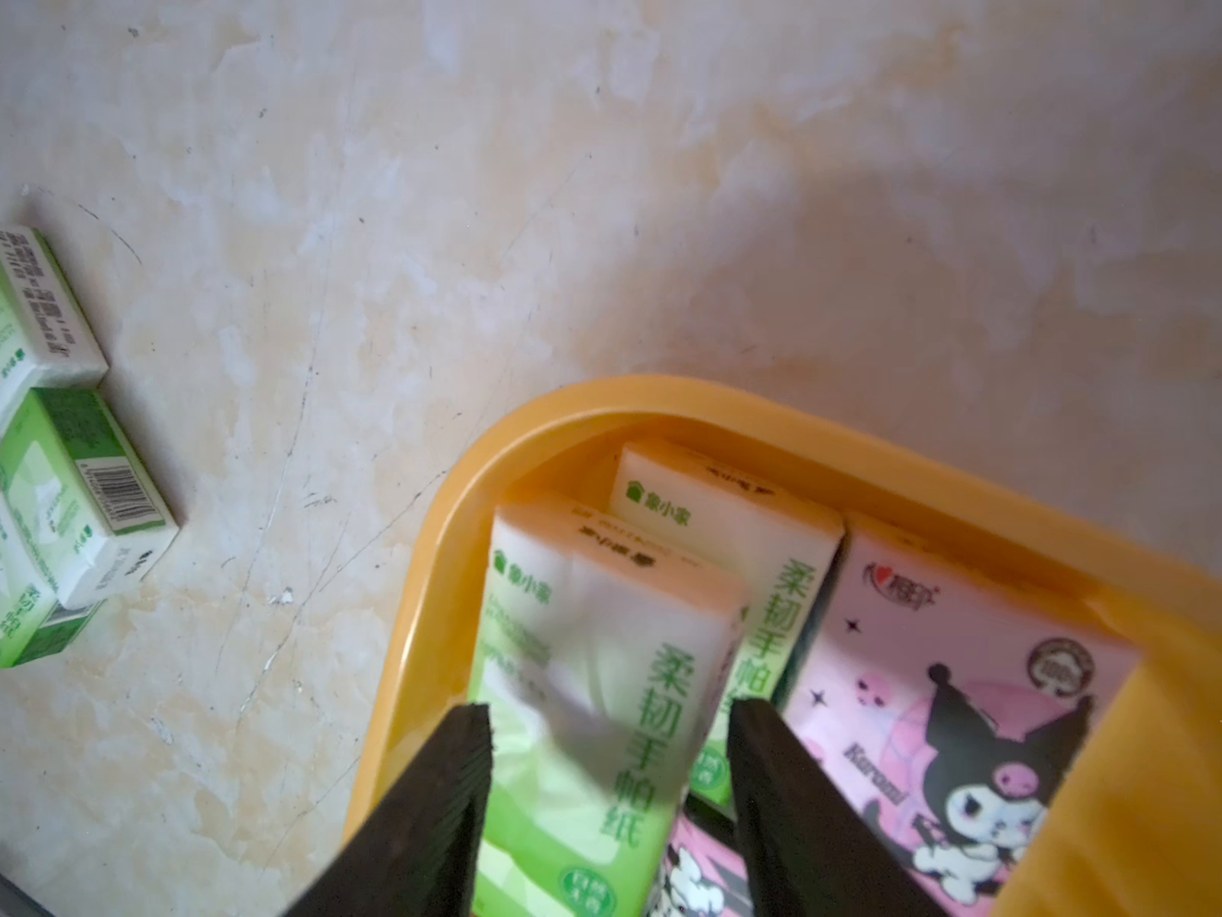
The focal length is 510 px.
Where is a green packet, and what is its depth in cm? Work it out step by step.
Location: (580, 676)
Edges: (466, 688), (692, 756)
Span in pixels = √((692 − 466)² + (756 − 688)²) = 236 px
True span ≈ 4.7 cm
Depth = focal length × true span ÷ span in pixels = 510 × 4.7 ÷ 236 = 10.2 cm
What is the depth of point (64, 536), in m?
0.210
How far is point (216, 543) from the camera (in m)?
0.222
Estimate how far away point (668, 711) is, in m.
0.092
